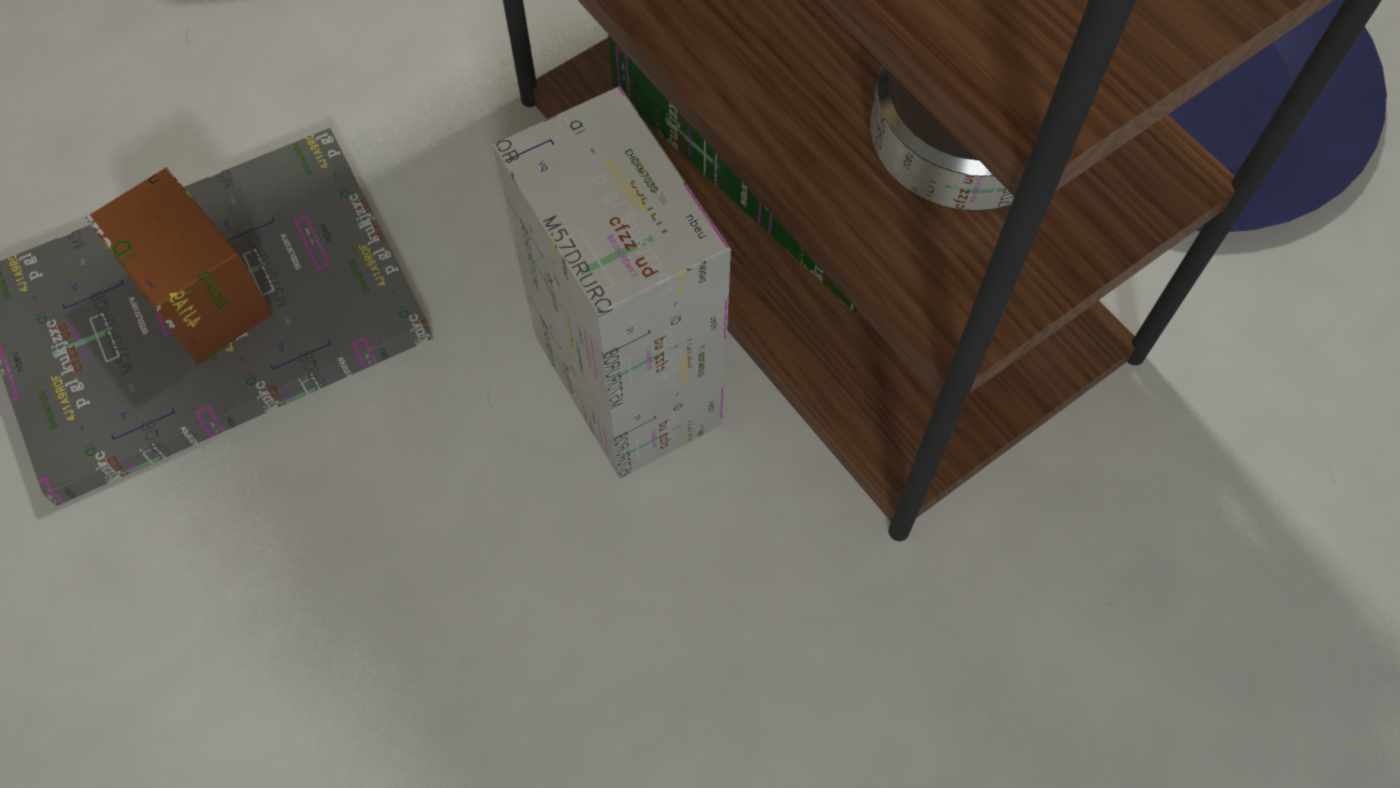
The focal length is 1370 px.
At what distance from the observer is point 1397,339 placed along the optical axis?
75.7cm

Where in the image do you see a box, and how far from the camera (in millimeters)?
(620, 277), 564 millimeters

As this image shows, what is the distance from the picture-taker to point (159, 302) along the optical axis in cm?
67.1

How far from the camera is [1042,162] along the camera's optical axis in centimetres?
40.4

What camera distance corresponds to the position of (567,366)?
0.699m

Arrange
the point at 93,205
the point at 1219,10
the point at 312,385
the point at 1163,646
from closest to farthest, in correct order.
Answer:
1. the point at 1219,10
2. the point at 1163,646
3. the point at 312,385
4. the point at 93,205

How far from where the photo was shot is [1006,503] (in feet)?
2.346

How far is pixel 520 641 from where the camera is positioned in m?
0.683

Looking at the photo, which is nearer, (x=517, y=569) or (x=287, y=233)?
(x=517, y=569)

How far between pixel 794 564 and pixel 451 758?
19.3 cm

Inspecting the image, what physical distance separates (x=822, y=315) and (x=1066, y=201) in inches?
7.05

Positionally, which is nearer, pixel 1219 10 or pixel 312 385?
pixel 1219 10

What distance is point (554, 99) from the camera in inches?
31.71

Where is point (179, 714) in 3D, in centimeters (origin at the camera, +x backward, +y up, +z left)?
(-66.7, -15.5, 25.2)

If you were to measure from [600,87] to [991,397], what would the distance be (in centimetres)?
29.2

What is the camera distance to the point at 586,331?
0.600 meters

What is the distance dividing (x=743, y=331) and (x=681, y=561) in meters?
0.130

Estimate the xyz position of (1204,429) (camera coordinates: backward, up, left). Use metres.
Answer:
(-0.734, -0.019, -0.269)
